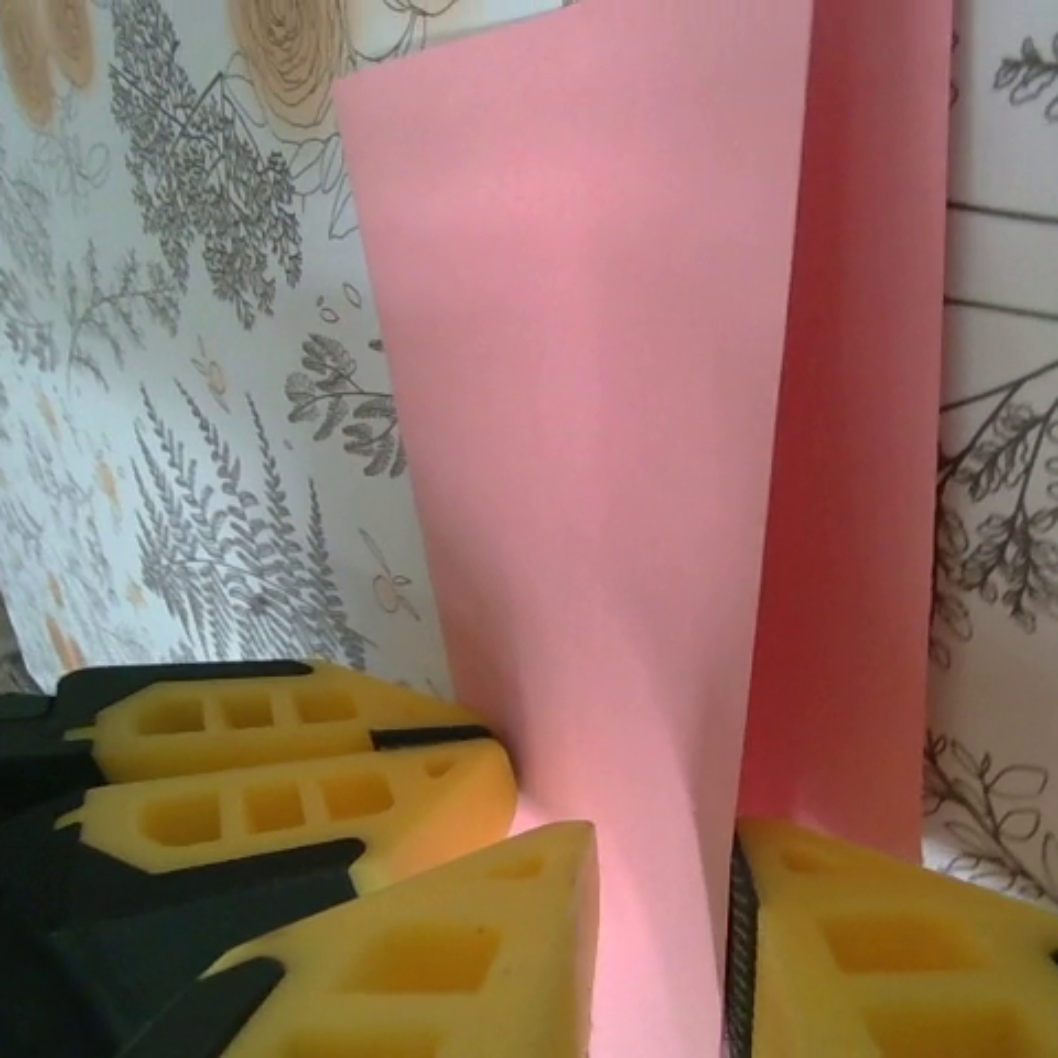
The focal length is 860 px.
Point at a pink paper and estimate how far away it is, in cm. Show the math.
Position in the image: (834, 743)
Edge pixels: (780, 422), (936, 429)
Apparent size = sqrt((936 - 780)^2 + (429 - 422)^2) = 156 px
True size ≈ 1.6 cm
Depth = focal length * true size / apparent size = 860 * 1.6 / 156 = 8.8 cm
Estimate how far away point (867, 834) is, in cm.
9.9
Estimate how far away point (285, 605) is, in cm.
21.0
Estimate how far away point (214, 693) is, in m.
0.143
